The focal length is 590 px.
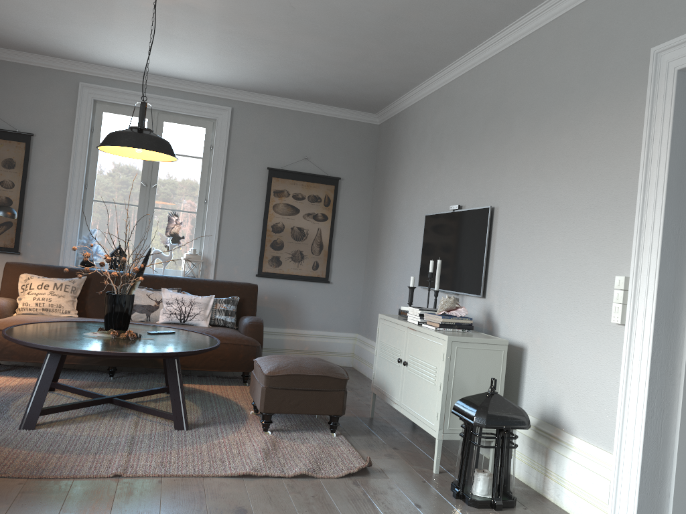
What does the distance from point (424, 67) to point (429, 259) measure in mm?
1551

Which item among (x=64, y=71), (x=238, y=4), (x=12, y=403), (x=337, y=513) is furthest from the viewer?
(x=64, y=71)

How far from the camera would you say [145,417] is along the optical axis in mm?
3717

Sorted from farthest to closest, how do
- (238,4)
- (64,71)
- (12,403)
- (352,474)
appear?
(64,71) > (238,4) > (12,403) > (352,474)

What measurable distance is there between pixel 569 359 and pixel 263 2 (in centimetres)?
287

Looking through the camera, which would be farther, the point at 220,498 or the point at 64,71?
the point at 64,71

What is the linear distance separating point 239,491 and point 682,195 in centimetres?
237

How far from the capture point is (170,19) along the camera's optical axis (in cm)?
432

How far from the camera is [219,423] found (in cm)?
372

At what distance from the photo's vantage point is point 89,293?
5.12m

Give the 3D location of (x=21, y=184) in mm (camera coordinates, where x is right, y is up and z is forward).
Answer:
(-2982, 639, 5514)

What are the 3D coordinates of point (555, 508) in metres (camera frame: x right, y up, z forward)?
(1.04, -1.26, 2.92)

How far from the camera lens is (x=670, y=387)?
101 inches

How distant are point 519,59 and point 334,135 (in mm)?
2814

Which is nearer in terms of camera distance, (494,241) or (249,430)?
(249,430)

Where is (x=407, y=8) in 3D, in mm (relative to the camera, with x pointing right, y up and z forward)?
(408, 1546, 3747)

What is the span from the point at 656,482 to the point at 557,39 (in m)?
2.40

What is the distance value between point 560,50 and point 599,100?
53cm

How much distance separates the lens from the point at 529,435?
3.26 meters

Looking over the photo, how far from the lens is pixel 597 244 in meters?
2.94

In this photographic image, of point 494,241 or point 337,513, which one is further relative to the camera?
point 494,241

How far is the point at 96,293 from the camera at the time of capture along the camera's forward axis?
5137mm

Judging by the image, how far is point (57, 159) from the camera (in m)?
5.63
